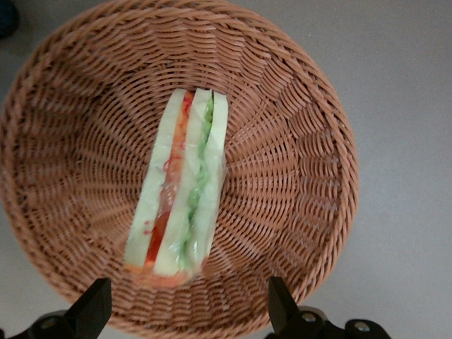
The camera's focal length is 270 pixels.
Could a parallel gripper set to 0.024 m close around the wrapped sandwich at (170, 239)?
no
